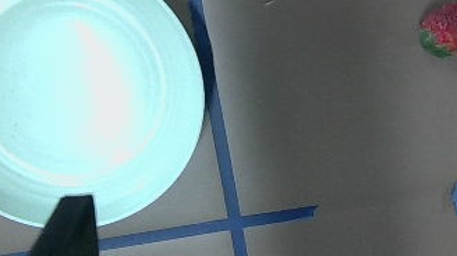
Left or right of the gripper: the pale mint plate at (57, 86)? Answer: left
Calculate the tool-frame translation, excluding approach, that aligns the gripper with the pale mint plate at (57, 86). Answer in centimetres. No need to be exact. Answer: 15 centimetres to the left / 5 centimetres down
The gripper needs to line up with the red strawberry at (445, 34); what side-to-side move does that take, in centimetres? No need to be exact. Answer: 11 centimetres to the right
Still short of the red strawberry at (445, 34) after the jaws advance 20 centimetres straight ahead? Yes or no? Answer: yes
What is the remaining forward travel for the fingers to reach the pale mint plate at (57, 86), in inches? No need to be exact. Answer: 12 inches
